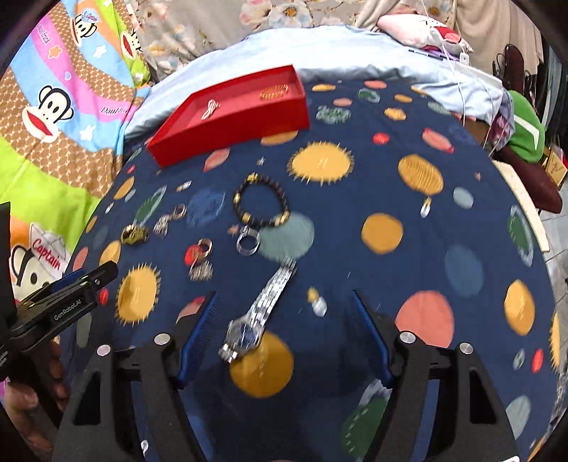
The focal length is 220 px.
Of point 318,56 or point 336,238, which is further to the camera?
point 318,56

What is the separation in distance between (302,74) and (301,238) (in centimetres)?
40.8

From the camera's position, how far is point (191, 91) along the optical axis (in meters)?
0.444

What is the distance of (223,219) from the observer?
0.208 metres

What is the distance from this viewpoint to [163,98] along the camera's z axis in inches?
19.22

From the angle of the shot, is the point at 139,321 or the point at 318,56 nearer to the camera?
the point at 139,321

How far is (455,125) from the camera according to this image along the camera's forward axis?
232mm

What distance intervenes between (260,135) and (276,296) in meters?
0.216

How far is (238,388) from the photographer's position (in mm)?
122

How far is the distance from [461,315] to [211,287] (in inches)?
7.69

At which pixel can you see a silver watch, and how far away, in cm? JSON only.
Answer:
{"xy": [257, 313], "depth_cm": 14.6}

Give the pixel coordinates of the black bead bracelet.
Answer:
(261, 202)

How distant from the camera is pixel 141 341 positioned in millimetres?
151

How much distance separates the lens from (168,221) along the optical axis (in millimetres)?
226

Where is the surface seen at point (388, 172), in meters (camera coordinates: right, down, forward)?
(0.104, -0.067, 0.197)

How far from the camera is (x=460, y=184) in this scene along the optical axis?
0.172 metres

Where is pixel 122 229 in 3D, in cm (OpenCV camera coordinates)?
(-22.3, -1.3, 24.3)

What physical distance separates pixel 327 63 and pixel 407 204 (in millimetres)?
416

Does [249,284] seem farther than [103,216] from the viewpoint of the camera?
No
